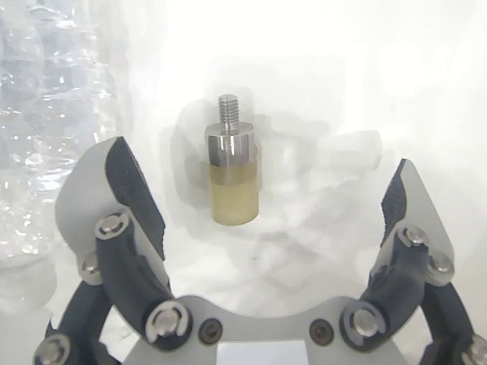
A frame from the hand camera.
true width of the small amber vial (centimeters):
2.3
the small amber vial observed depth (centimeters):
12.2
longest side of the small amber vial (centimeters):
6.6
